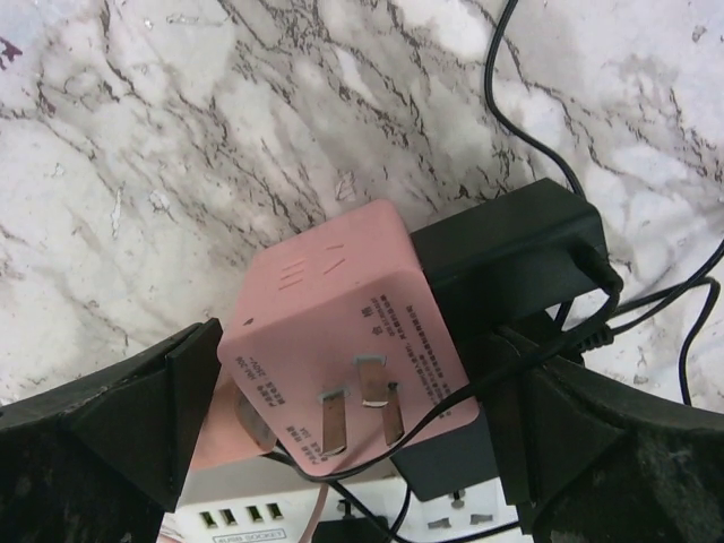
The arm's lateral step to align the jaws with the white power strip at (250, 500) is 4.5 cm left.
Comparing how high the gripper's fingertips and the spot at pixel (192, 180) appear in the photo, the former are lower.
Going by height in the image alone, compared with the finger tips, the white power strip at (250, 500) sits lower.
